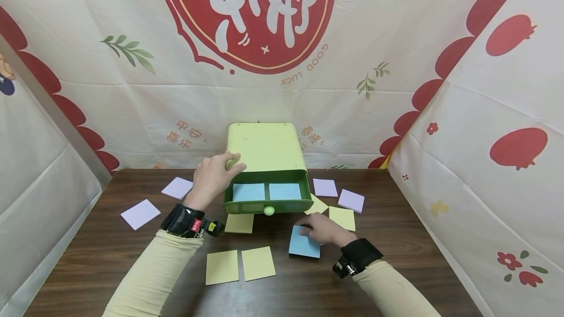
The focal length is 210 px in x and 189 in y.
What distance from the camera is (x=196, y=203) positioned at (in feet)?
1.211

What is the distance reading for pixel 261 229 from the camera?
23.68 inches

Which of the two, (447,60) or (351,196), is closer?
(447,60)

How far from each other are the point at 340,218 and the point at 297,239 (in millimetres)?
176

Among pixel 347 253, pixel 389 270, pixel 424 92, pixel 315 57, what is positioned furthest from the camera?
pixel 424 92

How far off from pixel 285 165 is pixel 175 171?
1.424 ft

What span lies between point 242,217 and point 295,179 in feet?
0.716

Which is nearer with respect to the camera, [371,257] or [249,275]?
[371,257]

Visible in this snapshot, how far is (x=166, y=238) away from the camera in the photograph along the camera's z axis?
0.333 meters

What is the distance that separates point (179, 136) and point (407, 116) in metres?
0.709

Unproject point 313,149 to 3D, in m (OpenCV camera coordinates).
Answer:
(0.138, -0.035, 0.729)

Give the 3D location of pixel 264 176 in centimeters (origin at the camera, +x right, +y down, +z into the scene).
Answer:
(-2.3, 4.9, 51.8)

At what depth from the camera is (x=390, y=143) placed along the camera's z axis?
0.733 meters

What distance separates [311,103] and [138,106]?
45.8 centimetres

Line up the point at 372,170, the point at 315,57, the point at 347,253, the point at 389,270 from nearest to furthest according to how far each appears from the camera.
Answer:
the point at 389,270
the point at 347,253
the point at 315,57
the point at 372,170

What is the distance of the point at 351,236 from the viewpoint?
17.86 inches

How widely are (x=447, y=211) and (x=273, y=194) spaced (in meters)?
0.576

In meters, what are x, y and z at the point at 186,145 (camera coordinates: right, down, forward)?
(-0.275, -0.045, 0.662)

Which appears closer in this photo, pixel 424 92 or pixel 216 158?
pixel 216 158

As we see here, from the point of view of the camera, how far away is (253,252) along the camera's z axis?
0.546 meters

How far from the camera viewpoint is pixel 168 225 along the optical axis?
345mm

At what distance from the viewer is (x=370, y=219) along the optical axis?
25.89 inches

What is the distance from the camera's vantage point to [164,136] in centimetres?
62.4
